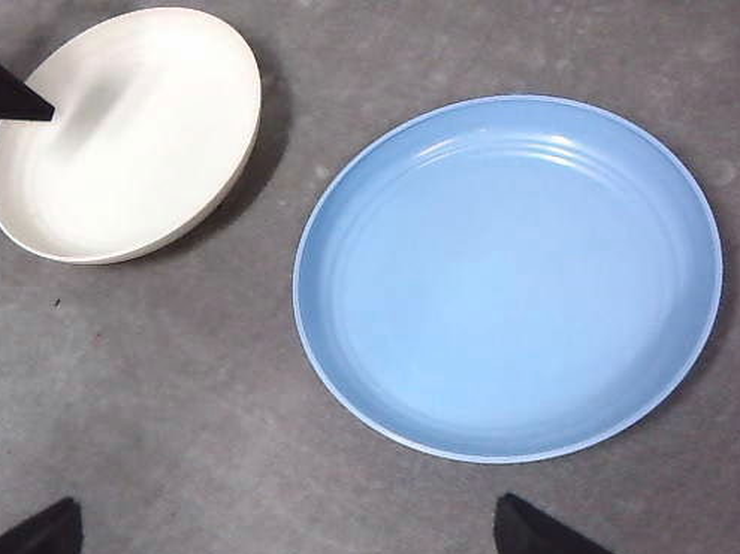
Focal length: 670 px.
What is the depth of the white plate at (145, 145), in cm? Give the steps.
Real size ≈ 19.8 cm
Opposite edges: (19, 244), (234, 30)
Size in pixels = √((234 - 19)² + (244 - 30)²) = 303 px
Distance from the camera = focal length · real size / size in pixels = 670 · 19.8 / 303 = 43.8 cm
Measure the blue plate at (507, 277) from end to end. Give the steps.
Real size ≈ 19.8 cm
Opposite edges: (295, 279), (721, 279)
Size in pixels = 721 - 295 = 426 px
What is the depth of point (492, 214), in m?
0.361
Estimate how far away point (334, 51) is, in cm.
44.7
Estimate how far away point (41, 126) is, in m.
0.483
